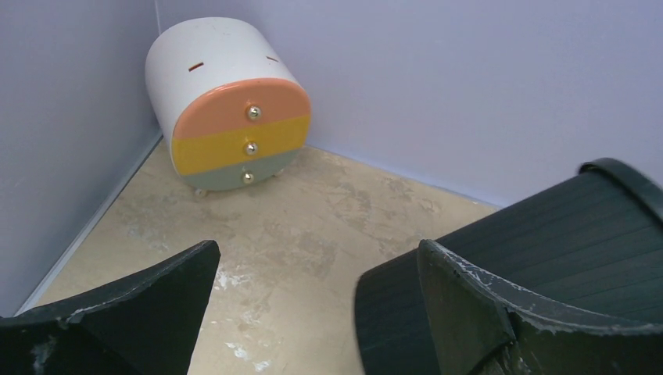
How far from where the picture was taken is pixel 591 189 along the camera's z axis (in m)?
0.281

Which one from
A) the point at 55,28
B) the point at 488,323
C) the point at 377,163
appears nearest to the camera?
the point at 488,323

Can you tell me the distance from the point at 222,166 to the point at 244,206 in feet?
0.360

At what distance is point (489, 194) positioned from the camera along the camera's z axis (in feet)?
2.640

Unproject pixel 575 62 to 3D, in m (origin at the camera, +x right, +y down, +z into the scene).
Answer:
(0.396, -0.214, 0.552)

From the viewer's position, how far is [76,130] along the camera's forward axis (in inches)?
19.11

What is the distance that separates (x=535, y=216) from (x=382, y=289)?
0.160 metres

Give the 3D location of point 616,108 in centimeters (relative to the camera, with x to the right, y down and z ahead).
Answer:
(50.4, -14.8, 59.8)

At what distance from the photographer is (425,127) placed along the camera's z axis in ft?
2.277

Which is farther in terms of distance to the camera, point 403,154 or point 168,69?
point 403,154

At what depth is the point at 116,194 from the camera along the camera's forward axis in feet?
1.934

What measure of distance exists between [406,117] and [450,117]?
0.087 metres

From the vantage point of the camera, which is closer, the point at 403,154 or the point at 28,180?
the point at 28,180

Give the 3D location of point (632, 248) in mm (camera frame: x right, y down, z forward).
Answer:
(212, 41, 238)

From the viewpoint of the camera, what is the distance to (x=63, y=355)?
0.204 ft

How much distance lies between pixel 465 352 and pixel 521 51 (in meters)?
0.599

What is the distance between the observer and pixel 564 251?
0.869 ft

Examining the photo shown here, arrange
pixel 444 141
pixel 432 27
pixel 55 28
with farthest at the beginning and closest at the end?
pixel 444 141
pixel 432 27
pixel 55 28

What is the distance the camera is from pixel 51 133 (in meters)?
0.443

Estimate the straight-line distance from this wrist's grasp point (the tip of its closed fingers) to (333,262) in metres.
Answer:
0.478

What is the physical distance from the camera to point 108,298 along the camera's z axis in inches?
3.21

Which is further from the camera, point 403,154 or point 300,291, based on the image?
point 403,154

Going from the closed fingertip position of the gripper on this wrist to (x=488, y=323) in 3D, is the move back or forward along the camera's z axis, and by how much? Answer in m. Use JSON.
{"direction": "back", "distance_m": 0.066}

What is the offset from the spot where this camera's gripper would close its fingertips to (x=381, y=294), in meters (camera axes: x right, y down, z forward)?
(0.053, 0.082, 0.197)

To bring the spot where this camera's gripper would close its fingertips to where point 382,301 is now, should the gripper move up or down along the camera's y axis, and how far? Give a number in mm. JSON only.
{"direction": "down", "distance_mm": 87}

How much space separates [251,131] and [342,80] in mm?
227

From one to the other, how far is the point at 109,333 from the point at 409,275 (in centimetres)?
30.2
